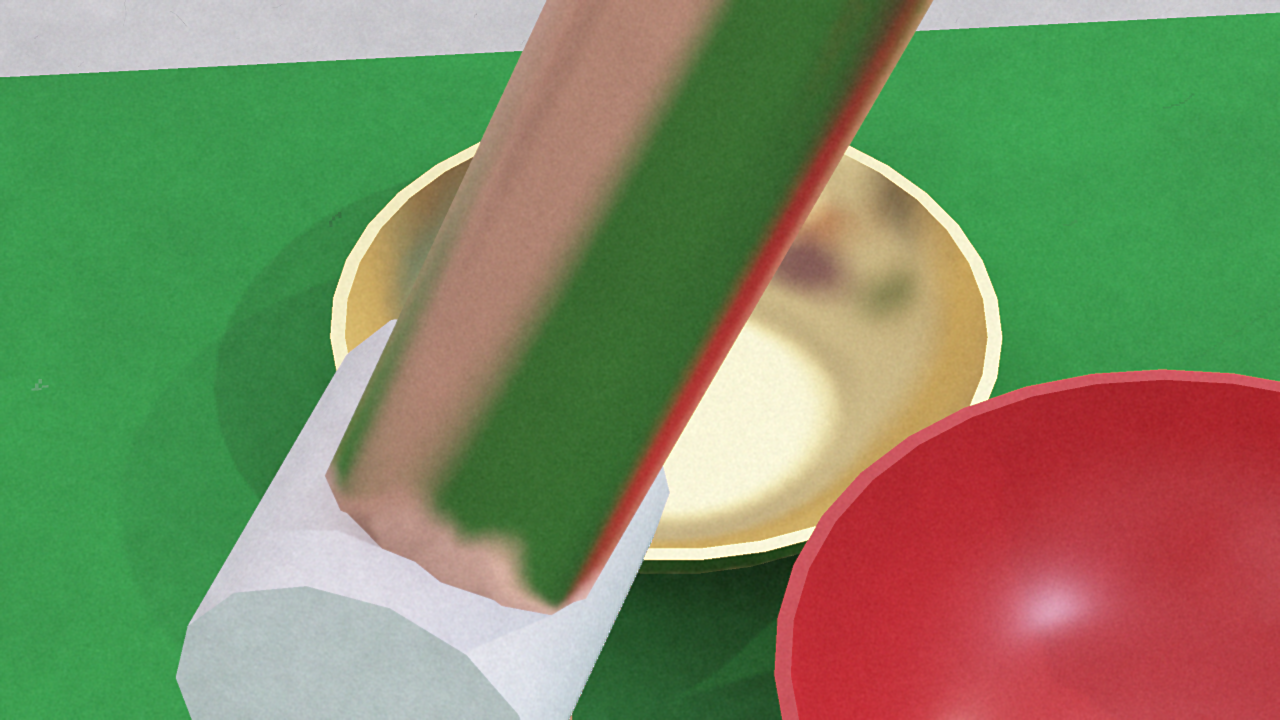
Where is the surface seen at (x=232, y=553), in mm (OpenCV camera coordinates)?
(-57, 27, 497)

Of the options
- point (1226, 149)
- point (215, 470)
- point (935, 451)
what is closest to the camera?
point (935, 451)

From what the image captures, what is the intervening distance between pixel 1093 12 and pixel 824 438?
46.70 inches

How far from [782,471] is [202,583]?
0.125 m

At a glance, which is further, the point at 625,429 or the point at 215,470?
the point at 215,470

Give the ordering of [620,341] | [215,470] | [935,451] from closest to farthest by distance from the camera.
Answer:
[620,341], [935,451], [215,470]

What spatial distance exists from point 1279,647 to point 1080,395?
6.5 cm

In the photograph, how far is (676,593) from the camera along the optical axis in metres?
0.740

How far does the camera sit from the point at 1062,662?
0.717m

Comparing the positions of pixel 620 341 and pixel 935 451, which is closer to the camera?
pixel 620 341

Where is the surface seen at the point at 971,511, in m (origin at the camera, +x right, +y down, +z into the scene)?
(0.066, 0.030, 0.713)

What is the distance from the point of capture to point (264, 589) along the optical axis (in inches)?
18.80

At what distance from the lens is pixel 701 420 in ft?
2.531

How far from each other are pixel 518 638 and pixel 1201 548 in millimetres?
275

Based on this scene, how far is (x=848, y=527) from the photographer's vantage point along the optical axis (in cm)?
68.8

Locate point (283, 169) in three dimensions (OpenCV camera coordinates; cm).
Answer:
(-8.4, -4.5, 83.8)

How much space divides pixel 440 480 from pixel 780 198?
2.74 inches

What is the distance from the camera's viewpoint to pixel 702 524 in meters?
0.749

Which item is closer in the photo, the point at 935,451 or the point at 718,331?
the point at 718,331

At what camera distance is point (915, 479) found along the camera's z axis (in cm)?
70.2

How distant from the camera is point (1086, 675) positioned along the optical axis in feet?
2.352

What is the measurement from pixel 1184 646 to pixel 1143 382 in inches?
2.15

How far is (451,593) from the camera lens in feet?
1.566
